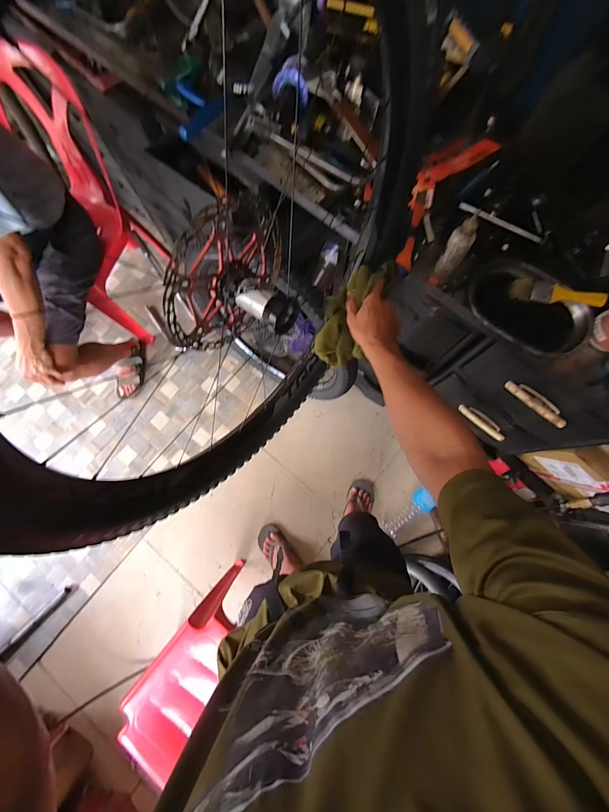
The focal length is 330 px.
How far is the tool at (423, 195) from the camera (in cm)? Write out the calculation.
Edge pixels: (491, 138), (397, 265)
True size across the line of sight ≈ 30.4 cm
Size in pixels = √((491 − 397)² + (265 − 138)²) = 158 px
Distance from the camera = focal length × true size ÷ size in pixels = 330 × 30.4 ÷ 158 = 63.5 cm
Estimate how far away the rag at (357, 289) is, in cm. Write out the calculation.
Edge pixels: (369, 268), (329, 367)
True size across the line of sight ≈ 20.4 cm
Size in pixels = √((369 − 329)² + (367 − 268)²) = 107 px
Distance from the camera = focal length × true size ÷ size in pixels = 330 × 20.4 ÷ 107 = 62.9 cm
